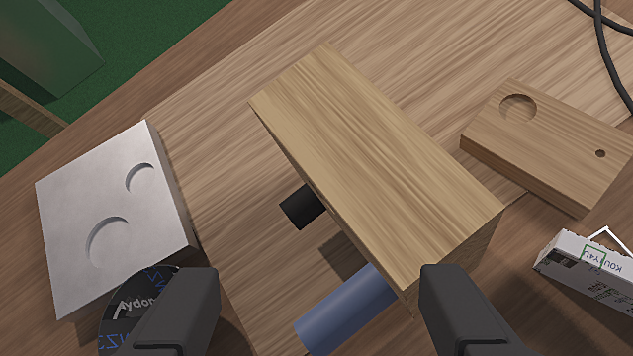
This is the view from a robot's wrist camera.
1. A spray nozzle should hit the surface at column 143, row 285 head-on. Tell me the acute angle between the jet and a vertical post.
53°
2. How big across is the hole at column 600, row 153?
0.007 metres
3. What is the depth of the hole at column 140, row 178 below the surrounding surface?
0.004 metres
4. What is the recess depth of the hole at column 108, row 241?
0.004 metres
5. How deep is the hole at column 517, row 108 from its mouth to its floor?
0.005 metres
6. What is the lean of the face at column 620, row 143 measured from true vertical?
90°
